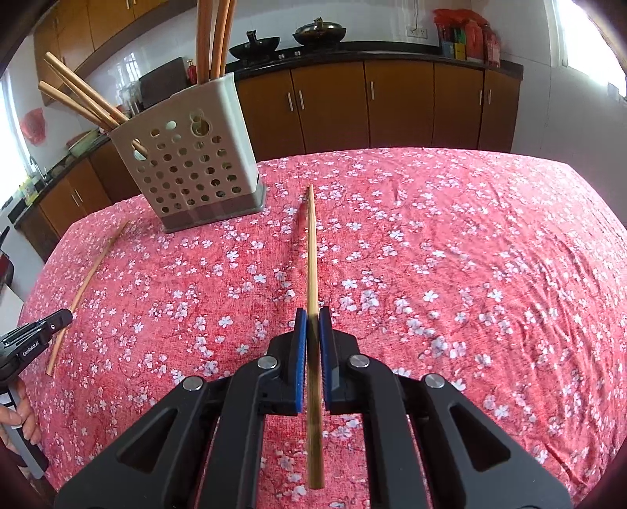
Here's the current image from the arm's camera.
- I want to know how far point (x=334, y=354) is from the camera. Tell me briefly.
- Looks like 8.3 centimeters.
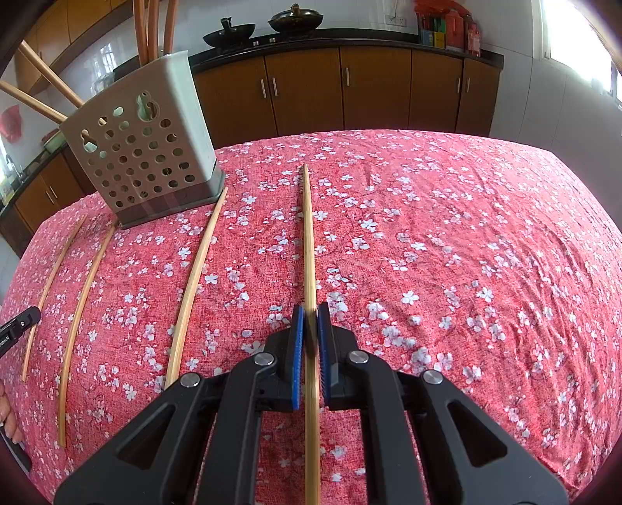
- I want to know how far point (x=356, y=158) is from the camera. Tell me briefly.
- Looks like 23.8 centimeters.
